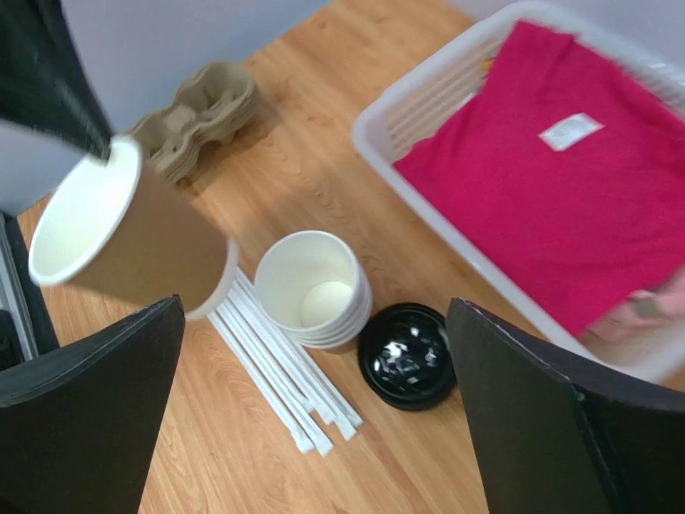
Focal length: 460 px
Which of the two, the top black lid at pixel (404, 358) or the white plastic basket at pixel (404, 116), is closer to the fingers of the gripper?
The top black lid

